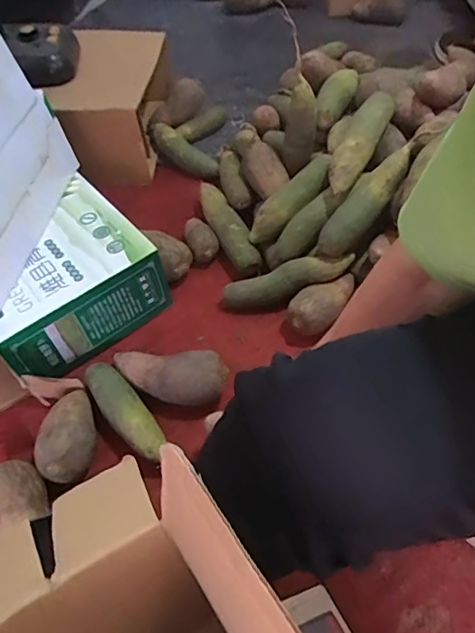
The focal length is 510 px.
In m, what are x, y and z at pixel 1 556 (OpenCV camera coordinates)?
(-0.148, 0.151, 0.322)

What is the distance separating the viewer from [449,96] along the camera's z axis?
2.895 feet

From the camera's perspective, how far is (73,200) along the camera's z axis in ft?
2.942

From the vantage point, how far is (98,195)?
0.930m

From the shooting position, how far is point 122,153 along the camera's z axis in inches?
43.08

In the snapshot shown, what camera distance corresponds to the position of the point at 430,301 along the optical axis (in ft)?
1.365

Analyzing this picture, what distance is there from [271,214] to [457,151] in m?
0.575

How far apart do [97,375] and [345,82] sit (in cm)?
73.9

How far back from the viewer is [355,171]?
2.646 ft

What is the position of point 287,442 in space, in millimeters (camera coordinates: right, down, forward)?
(28, 69, 275)

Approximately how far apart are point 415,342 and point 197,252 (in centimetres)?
67.8

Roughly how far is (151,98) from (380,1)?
888 mm

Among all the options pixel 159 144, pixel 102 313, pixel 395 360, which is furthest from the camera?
pixel 159 144

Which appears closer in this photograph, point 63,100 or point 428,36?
point 63,100

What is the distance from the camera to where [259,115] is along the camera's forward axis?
1045 millimetres

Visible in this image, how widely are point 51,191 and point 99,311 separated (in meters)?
0.240

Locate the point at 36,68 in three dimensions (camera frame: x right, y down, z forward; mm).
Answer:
(-420, -518, 1096)

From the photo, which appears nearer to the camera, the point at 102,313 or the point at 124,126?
the point at 102,313

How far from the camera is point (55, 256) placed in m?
0.815

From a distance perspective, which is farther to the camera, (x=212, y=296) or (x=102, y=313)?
(x=212, y=296)

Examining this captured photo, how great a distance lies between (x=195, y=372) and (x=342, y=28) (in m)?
1.268

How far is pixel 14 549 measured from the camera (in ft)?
1.070

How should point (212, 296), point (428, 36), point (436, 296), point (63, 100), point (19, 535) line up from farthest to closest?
point (428, 36), point (63, 100), point (212, 296), point (436, 296), point (19, 535)
